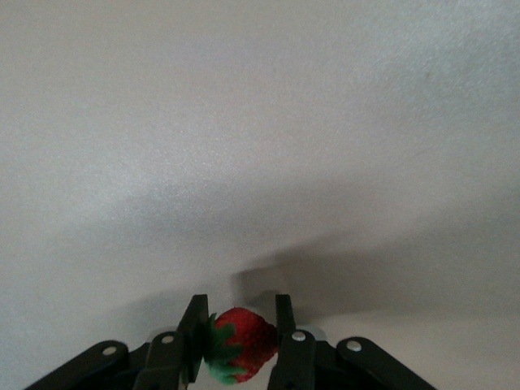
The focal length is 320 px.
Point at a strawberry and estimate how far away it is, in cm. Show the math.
Pixel: (240, 340)
Endpoints: (207, 324), (262, 365)
Size in pixels = sqrt((262 - 207)**2 + (365 - 324)**2) = 69 px
Actual size ~ 3.0 cm
Distance from the camera = focal length * actual size / size in pixels = 320 * 3.0 / 69 = 13.9 cm
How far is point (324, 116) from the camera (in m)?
0.147
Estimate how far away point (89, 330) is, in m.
0.210
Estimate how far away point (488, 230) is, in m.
0.139
